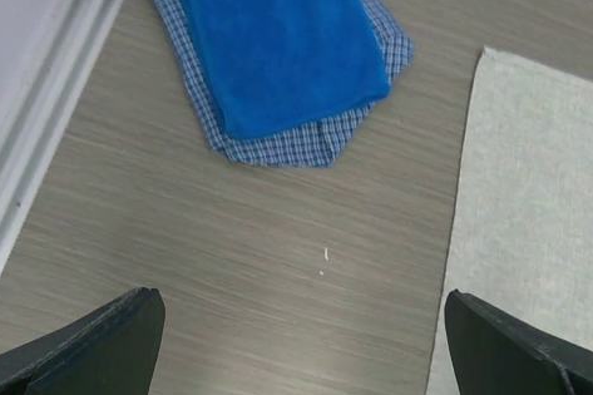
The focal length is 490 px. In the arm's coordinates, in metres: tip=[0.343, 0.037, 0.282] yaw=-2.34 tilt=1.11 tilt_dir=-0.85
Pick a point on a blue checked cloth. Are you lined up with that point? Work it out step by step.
Blue checked cloth: pixel (311, 144)
Spot straight below the gripper: (252, 334)
Error right in the picture ≈ 0.047 m
Error up in the picture ≈ 0.164 m
Picture right, in the arm's axes = (cos(yaw), sin(yaw)) = (cos(-2.34), sin(-2.34)) = (-0.696, -0.718)
Picture up, in the arm's axes = (-sin(yaw), cos(yaw)) = (0.718, -0.696)
Move = error right × picture right + error up × picture up = 0.047 × (-0.696, -0.718) + 0.164 × (0.718, -0.696) = (0.085, -0.148) m
New position = tip + move = (0.343, 0.037) + (0.085, -0.148) = (0.428, -0.111) m
Distance to move = √(0.085² + (-0.148)²) = 0.171 m
Lined up (within 0.02 m)? 0.171 ≥ 0.02, so no
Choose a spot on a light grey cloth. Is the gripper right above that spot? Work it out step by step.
Light grey cloth: pixel (584, 222)
Spot straight below the gripper: (252, 334)
Error right in the picture ≈ 0.322 m
Error up in the picture ≈ 0.109 m
Picture right, in the arm's axes = (cos(yaw), sin(yaw)) = (cos(-2.34), sin(-2.34)) = (-0.696, -0.718)
Picture up, in the arm's axes = (-sin(yaw), cos(yaw)) = (0.718, -0.696)
Move = error right × picture right + error up × picture up = 0.322 × (-0.696, -0.718) + 0.109 × (0.718, -0.696) = (-0.146, -0.307) m
New position = tip + move = (0.343, 0.037) + (-0.146, -0.307) = (0.197, -0.270) m
Distance to move = √((-0.146)² + (-0.307)²) = 0.340 m
Lined up (within 0.02 m)? 0.340 ≥ 0.02, so no
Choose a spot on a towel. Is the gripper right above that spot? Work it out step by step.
Towel: pixel (286, 44)
Spot straight below the gripper: (252, 334)
Error right in the picture ≈ 0.021 m
Error up in the picture ≈ 0.246 m
Picture right, in the arm's axes = (cos(yaw), sin(yaw)) = (cos(-2.34), sin(-2.34)) = (-0.696, -0.718)
Picture up, in the arm's axes = (-sin(yaw), cos(yaw)) = (0.718, -0.696)
Move = error right × picture right + error up × picture up = 0.021 × (-0.696, -0.718) + 0.246 × (0.718, -0.696) = (0.162, -0.186) m
New position = tip + move = (0.343, 0.037) + (0.162, -0.186) = (0.505, -0.149) m
Distance to move = √(0.162² + (-0.186)²) = 0.247 m
Lined up (within 0.02 m)? 0.247 ≥ 0.02, so no
